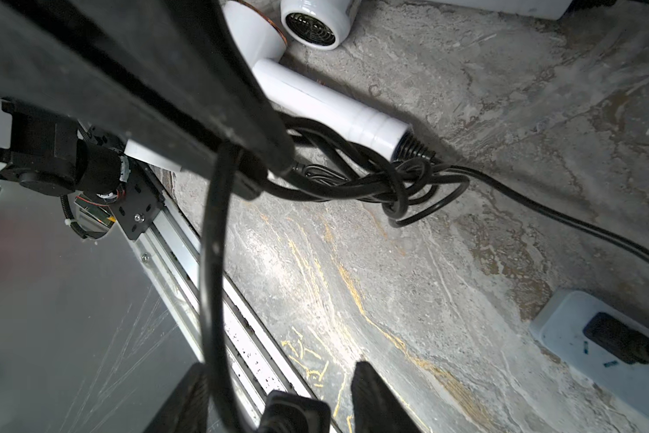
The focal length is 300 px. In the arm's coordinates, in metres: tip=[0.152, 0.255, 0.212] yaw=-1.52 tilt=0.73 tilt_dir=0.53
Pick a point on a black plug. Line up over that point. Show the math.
Black plug: at (620, 340)
Spot straight below the gripper: (367, 305)
Gap right in the picture ≈ 0.158 m
Gap up in the picture ≈ -0.008 m
Picture right, in the arm's axes = (cos(yaw), sin(yaw)) = (cos(-1.52), sin(-1.52)) = (0.051, -0.999)
Picture up, in the arm's axes = (-sin(yaw), cos(yaw)) = (0.999, 0.051)
Move = gap right × picture right + gap up × picture up = 0.158 × (0.051, -0.999) + (-0.008) × (0.999, 0.051) = (0.000, -0.158) m
Target = tip + move = (0.152, 0.255) + (0.000, -0.158) = (0.152, 0.097) m
Distance to move = √(0.000² + (-0.158)²) = 0.158 m
Lined up to begin with (within 0.02 m)? 0.158 ≥ 0.02, so no
